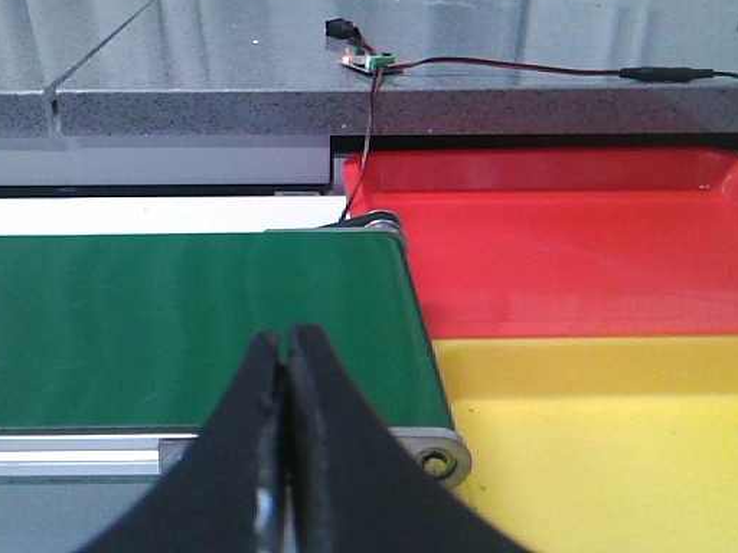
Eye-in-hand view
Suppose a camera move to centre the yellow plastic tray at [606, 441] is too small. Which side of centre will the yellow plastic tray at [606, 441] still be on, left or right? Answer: Right
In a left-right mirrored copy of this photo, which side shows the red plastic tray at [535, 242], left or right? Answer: Left
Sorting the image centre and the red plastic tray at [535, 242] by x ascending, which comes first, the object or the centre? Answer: The centre
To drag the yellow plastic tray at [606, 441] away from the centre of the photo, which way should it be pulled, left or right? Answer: Right
